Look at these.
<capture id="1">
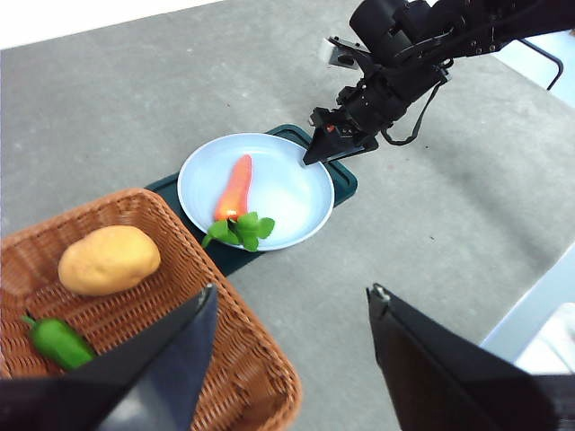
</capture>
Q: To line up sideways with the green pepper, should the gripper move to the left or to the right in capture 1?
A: Left.
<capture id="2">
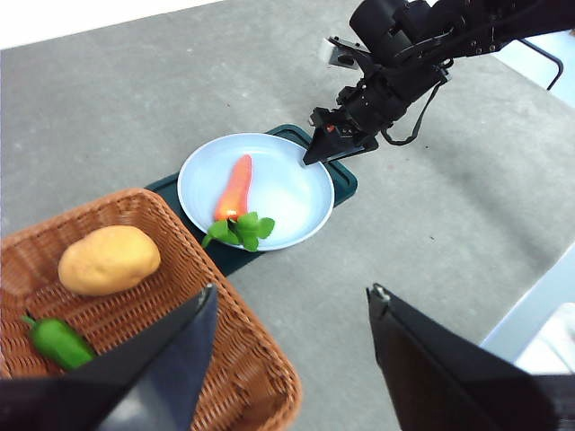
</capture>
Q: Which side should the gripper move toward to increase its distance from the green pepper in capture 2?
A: Right.
